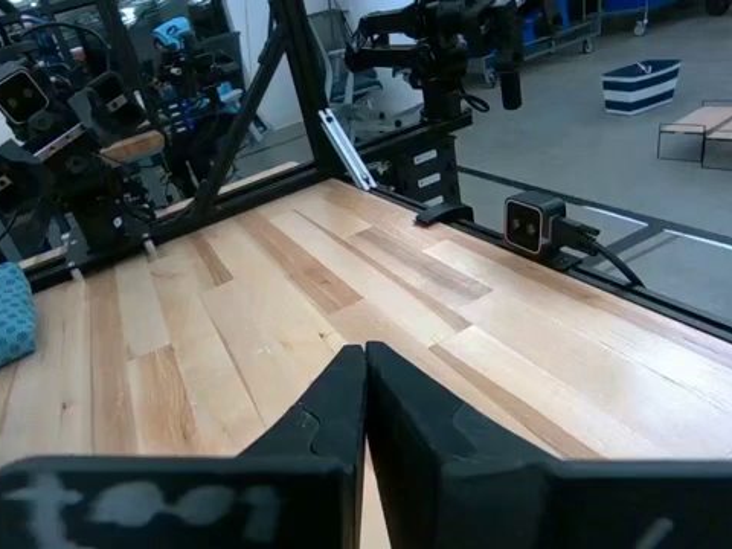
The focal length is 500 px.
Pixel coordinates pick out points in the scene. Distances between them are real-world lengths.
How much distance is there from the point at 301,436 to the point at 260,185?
785 mm

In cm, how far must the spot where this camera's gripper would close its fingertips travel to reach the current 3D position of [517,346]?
28.1

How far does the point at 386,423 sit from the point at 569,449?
0.794 feet

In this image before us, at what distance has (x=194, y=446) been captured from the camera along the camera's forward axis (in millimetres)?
338

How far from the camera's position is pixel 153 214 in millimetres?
741

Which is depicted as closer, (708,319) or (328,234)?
(708,319)

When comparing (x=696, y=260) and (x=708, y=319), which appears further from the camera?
(x=696, y=260)

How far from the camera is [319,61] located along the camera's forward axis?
751mm

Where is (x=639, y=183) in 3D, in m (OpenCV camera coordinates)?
(1.355, -0.452, 2.577)

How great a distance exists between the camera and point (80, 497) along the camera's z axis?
0.033 metres

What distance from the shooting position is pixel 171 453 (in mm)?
336

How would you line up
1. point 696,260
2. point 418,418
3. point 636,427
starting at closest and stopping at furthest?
point 418,418
point 636,427
point 696,260

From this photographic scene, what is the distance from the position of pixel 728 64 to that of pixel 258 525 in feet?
16.455

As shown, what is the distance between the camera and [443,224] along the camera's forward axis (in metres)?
0.572

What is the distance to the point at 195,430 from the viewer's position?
352 millimetres

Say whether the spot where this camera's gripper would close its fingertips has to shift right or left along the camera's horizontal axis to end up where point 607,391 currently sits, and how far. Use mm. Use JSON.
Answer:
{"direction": "right", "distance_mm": 148}

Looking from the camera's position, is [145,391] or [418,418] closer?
[418,418]

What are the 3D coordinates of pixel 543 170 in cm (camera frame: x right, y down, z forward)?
(103.6, -61.4, 300.6)

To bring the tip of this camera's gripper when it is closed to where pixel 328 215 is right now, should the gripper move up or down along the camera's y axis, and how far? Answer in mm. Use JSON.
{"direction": "up", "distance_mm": 100}

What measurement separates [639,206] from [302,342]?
93.37 inches

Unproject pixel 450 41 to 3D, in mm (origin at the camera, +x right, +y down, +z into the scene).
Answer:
(134, -375, 812)

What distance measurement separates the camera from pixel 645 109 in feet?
11.588

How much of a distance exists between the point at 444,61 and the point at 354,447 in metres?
0.858

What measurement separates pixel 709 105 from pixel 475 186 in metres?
1.538

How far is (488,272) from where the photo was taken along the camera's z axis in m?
0.466

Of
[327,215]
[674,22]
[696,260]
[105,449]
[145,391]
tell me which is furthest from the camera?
[674,22]

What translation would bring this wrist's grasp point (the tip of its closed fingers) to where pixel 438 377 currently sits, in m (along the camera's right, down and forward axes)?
(0.050, 0.053, 0.245)
